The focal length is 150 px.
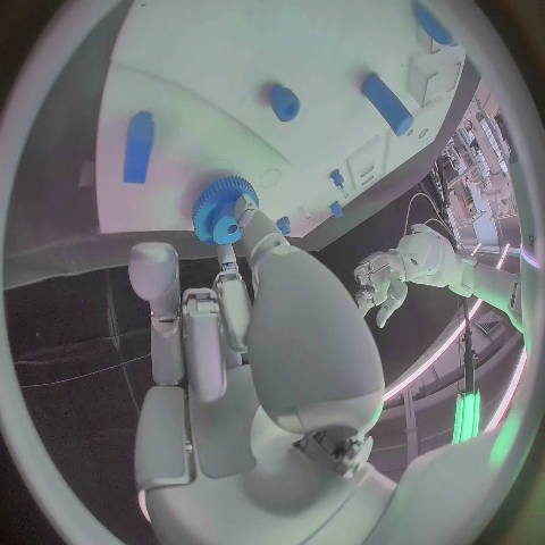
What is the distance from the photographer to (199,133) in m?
0.07

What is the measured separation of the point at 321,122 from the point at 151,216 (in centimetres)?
15.5

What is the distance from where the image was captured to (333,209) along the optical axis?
279 mm

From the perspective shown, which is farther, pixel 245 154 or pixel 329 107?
pixel 245 154

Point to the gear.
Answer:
[224,209]

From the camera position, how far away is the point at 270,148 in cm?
11.2

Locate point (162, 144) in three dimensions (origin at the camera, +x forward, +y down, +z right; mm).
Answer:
(68, -62, -63)

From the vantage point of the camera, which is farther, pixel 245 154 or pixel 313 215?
pixel 313 215

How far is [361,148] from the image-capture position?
0.15 meters

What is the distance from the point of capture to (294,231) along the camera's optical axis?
32.4 cm

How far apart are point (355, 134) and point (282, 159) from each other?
8.9cm

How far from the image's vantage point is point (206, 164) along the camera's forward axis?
0.10m

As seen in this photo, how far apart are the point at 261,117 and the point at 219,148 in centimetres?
3.7

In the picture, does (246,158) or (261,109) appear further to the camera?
(246,158)

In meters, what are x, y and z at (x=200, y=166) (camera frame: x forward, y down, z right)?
(0.098, -0.063, -0.050)

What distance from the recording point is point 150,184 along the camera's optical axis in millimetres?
85

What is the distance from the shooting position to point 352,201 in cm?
31.2

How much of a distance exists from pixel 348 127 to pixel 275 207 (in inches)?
4.81
